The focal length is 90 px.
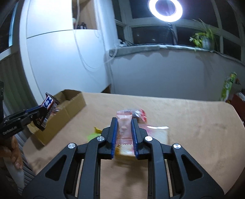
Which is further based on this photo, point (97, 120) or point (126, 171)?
point (97, 120)

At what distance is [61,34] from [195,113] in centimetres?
70.9

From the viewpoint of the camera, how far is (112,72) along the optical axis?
2.742 feet

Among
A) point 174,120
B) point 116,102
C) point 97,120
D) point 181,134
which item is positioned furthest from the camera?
point 116,102

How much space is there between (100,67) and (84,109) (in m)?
0.473

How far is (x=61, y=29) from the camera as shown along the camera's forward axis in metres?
0.337

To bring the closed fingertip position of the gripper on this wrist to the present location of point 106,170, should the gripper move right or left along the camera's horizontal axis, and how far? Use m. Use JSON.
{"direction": "left", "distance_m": 0.035}

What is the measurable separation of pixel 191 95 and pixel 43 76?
3.311 feet

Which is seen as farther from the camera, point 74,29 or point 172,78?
point 172,78

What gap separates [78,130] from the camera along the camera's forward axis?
258 mm

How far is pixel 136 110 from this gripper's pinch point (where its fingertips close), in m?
0.187

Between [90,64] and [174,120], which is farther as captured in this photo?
[90,64]

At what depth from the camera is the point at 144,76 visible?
2.429 ft

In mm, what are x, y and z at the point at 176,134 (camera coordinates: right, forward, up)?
(137, 198, -96)

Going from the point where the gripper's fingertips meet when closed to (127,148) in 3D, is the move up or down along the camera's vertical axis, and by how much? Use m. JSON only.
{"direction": "down", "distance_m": 0.061}

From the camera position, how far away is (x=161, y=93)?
29.61 inches

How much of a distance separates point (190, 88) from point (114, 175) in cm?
78.4

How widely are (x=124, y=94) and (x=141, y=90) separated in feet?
0.595

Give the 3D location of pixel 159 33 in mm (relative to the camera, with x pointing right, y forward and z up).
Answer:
(549, 1094, 933)

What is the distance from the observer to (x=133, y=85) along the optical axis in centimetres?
82.3

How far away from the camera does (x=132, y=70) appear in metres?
0.758

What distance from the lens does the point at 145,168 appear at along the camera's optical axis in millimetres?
142

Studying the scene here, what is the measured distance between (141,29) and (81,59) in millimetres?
1143

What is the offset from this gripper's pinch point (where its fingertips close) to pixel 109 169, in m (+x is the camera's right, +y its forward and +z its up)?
(-0.029, 0.020, -0.113)

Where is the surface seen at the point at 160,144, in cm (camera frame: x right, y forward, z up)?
(3.3, 6.9, -4.1)

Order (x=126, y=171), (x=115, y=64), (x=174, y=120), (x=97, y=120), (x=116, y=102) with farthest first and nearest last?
1. (x=115, y=64)
2. (x=116, y=102)
3. (x=97, y=120)
4. (x=174, y=120)
5. (x=126, y=171)

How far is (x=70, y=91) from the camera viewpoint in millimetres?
397
